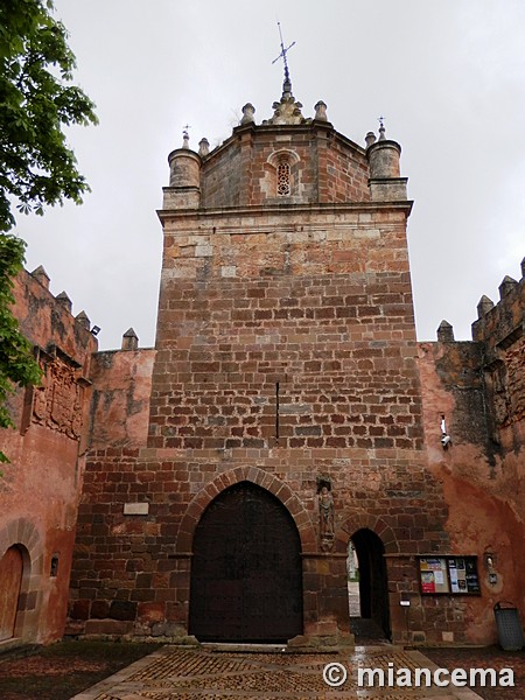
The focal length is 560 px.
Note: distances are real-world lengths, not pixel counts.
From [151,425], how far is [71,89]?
6.12 m

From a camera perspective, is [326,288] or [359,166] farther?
[359,166]

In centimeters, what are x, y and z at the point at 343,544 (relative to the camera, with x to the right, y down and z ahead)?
(132, 317, 910)

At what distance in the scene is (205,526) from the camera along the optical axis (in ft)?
31.1

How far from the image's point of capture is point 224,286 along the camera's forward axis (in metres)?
10.9

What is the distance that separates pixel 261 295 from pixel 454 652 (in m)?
6.69

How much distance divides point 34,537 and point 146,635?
2.41 m

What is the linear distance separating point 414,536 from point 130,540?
4.74 metres

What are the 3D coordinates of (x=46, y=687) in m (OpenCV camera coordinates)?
(-2.37, 3.69, 6.10)

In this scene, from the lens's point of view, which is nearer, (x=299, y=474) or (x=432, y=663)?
(x=432, y=663)

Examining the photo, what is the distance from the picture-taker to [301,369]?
10.2 meters

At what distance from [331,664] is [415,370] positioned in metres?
5.01

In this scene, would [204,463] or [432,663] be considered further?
[204,463]

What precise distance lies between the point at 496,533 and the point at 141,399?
6.50 meters

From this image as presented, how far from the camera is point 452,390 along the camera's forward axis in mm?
10016

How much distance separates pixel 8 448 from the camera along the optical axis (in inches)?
301

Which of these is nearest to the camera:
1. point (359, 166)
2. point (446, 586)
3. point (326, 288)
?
point (446, 586)

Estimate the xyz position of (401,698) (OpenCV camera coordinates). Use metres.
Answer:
(1.45, 3.61, 5.79)

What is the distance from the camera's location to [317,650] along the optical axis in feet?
27.2

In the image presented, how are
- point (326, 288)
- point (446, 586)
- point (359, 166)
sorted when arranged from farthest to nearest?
point (359, 166) → point (326, 288) → point (446, 586)

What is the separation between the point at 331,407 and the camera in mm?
9922

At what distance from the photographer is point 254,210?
443 inches

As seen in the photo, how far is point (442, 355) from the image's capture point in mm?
10250
